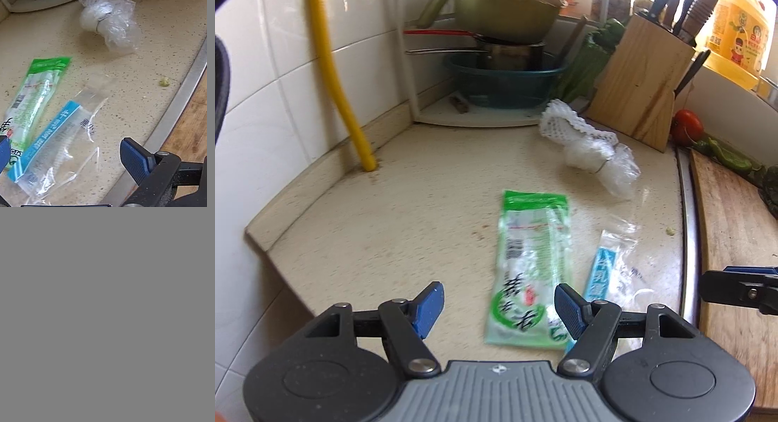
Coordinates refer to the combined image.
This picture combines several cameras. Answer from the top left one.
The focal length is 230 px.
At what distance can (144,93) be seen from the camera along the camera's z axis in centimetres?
25.3

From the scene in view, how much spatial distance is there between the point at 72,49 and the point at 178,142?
0.212 metres

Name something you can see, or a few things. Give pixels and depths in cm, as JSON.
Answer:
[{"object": "green food wrapper", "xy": [33, 98], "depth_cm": 29.6}, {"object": "blue strip", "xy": [44, 138], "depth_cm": 24.4}]

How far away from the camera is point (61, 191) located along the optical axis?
21.2 cm

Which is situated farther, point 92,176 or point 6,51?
point 6,51

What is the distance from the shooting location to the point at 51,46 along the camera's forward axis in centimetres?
35.8

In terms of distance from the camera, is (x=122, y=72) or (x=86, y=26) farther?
(x=86, y=26)

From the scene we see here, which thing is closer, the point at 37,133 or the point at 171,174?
the point at 171,174

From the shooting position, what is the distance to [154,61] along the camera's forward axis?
27.4 centimetres

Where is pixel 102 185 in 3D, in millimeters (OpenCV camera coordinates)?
(1, 75, 207)

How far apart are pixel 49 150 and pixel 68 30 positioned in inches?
8.28

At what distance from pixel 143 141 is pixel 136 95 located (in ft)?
0.183

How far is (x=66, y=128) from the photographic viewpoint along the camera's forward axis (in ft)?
0.832

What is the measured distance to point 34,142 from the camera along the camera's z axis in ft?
0.807

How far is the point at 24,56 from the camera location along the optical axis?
0.366 m

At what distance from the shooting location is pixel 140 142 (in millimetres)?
223

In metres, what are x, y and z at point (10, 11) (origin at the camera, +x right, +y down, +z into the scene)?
(-0.212, -0.213, 0.486)

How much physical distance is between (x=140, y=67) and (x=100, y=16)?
8.2cm
